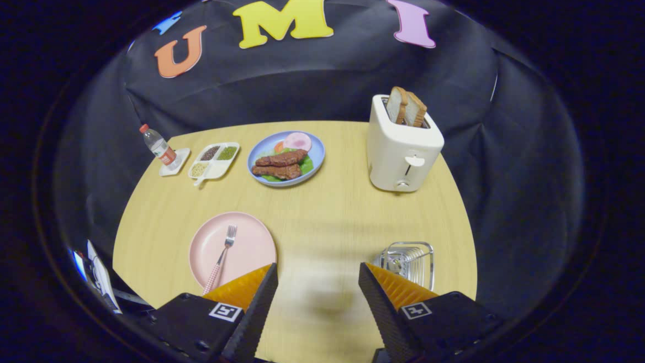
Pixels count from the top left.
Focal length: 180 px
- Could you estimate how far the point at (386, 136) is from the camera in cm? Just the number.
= 28.2
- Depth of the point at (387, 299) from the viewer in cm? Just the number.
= 7.6
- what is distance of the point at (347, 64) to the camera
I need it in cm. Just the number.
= 49.4
